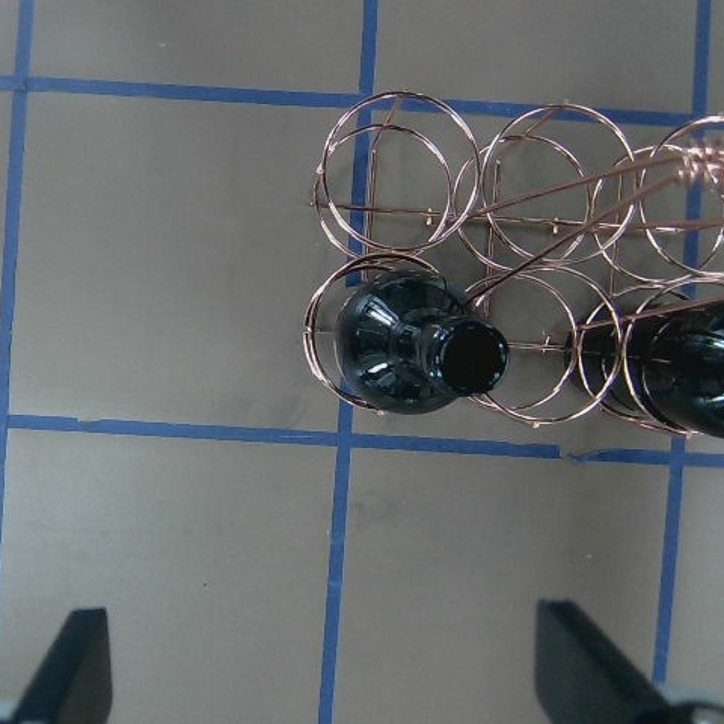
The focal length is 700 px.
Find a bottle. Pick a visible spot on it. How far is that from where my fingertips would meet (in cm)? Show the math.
Where the fingertips would meet: pixel (318, 619), depth ≈ 16.0 cm
Bottle: pixel (391, 317), depth ≈ 32.0 cm
Forward = object depth − fingertip depth = 32.0 − 16.0 = 16.0 cm
Right of the fingertips ≈ 4.4 cm
Down from the fingertips ≈ -7.8 cm
Straight-line distance = √(forward² + right² + down²) = √(16.0² + 4.4² + (-7.8)²) = 18.3 cm
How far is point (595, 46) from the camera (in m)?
0.486
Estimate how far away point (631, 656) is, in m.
0.497
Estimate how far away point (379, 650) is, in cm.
49.7
